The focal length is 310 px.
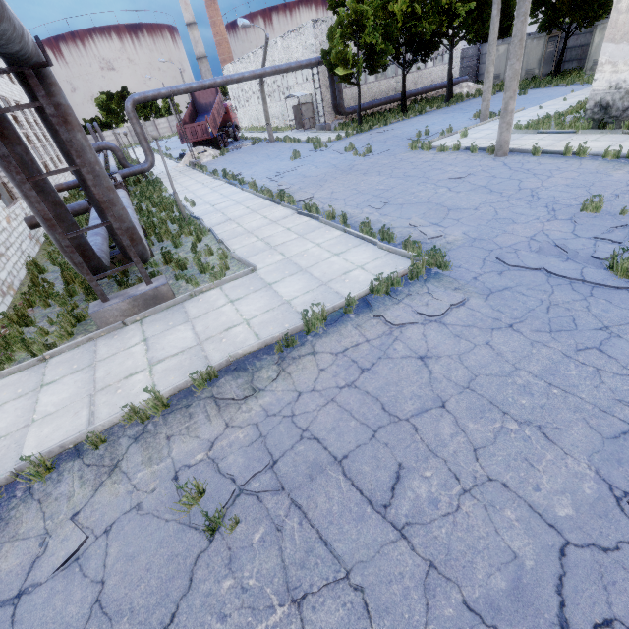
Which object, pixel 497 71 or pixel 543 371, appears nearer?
pixel 543 371

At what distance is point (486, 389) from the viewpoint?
4273mm

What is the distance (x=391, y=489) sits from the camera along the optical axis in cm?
348

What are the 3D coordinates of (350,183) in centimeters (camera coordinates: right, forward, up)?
(155, 1362, 568)

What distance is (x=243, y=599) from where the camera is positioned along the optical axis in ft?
9.72

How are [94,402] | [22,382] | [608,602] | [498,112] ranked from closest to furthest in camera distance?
[608,602] < [94,402] < [22,382] < [498,112]

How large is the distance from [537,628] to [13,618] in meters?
4.88

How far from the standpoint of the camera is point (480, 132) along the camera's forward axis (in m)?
16.9

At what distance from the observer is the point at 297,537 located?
326 centimetres

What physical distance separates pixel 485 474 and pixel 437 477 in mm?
499

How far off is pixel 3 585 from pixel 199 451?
2.28m

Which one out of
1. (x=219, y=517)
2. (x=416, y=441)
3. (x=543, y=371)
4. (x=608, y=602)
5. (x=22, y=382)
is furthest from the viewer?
(x=22, y=382)

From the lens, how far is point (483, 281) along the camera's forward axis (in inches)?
245

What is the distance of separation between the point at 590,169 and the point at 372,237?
24.7ft

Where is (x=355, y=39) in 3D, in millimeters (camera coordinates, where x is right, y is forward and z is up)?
(2892, 22297, 19475)

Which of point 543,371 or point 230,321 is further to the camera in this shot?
point 230,321

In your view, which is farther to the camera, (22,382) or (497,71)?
(497,71)

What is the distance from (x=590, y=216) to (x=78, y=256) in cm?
1152

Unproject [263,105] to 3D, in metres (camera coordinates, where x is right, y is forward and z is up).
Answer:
(-4.47, 27.80, 18.46)

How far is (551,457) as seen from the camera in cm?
345

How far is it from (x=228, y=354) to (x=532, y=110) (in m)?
23.7

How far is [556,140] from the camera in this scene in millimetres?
13094

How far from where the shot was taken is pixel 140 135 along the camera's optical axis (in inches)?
874
